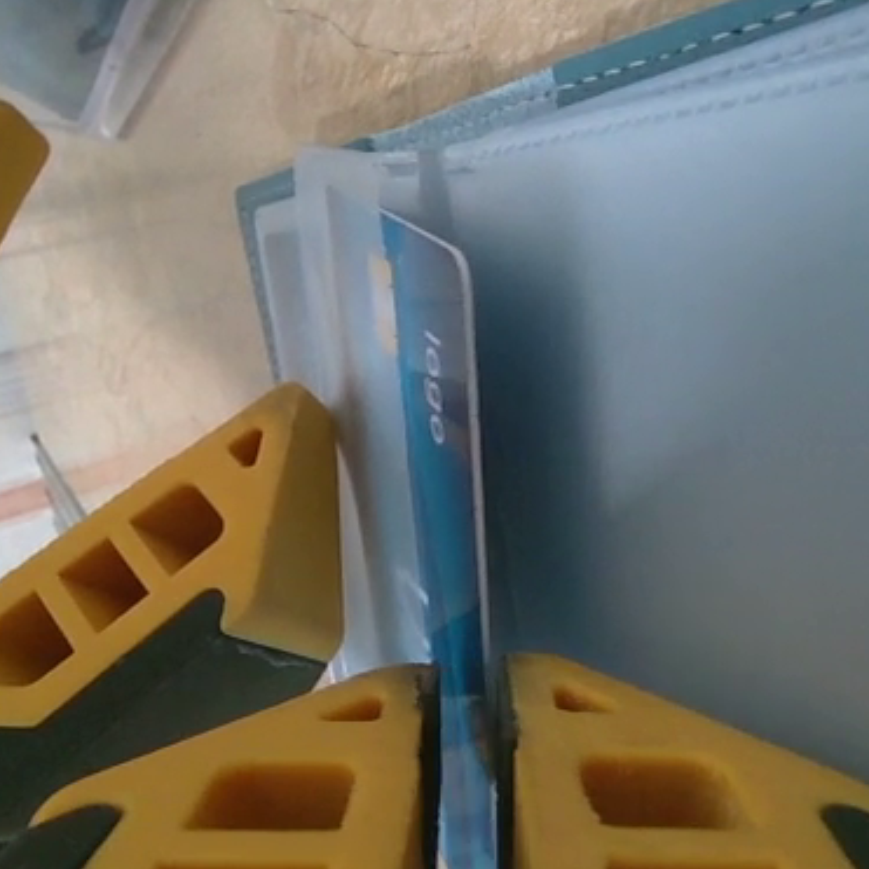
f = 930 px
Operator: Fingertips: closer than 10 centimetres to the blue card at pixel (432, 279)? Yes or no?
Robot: Yes
